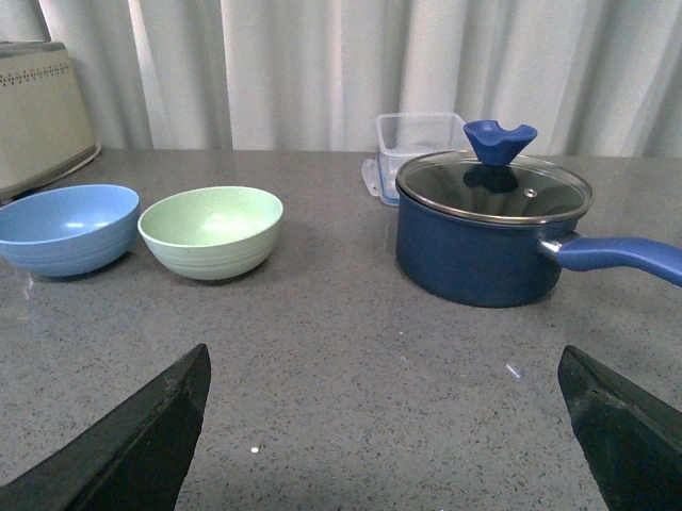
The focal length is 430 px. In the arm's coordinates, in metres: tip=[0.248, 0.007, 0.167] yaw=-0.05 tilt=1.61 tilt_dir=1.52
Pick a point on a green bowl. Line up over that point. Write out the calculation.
Green bowl: at (212, 229)
Going straight down, the gripper lands: below the picture
Error right in the picture ≈ -0.152 m
Error up in the picture ≈ 0.345 m
Picture right, in the arm's axes = (cos(yaw), sin(yaw)) = (cos(-0.05), sin(-0.05)) = (0.999, -0.050)
Picture up, in the arm's axes = (-sin(yaw), cos(yaw)) = (0.050, 0.999)
Move = error right * picture right + error up * picture up = -0.152 * (0.999, -0.050) + 0.345 * (0.050, 0.999) = (-0.135, 0.352) m
Goal = tip + move = (0.248, 0.007) + (-0.135, 0.352) = (0.113, 0.359) m
Distance to move = sqrt((-0.135)^2 + 0.352^2) = 0.377 m
Already lined up (within 0.02 m)? 0.377 >= 0.02, so no
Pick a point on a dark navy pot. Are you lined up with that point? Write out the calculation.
Dark navy pot: at (490, 228)
Going straight down, the gripper lands: below the picture
Error right in the picture ≈ 0.103 m
Error up in the picture ≈ 0.217 m
Picture right, in the arm's axes = (cos(yaw), sin(yaw)) = (cos(-0.05), sin(-0.05)) = (0.999, -0.050)
Picture up, in the arm's axes = (-sin(yaw), cos(yaw)) = (0.050, 0.999)
Move = error right * picture right + error up * picture up = 0.103 * (0.999, -0.050) + 0.217 * (0.050, 0.999) = (0.114, 0.212) m
Goal = tip + move = (0.248, 0.007) + (0.114, 0.212) = (0.362, 0.219) m
Distance to move = sqrt(0.114^2 + 0.212^2) = 0.241 m
Lined up (within 0.02 m)? 0.241 >= 0.02, so no
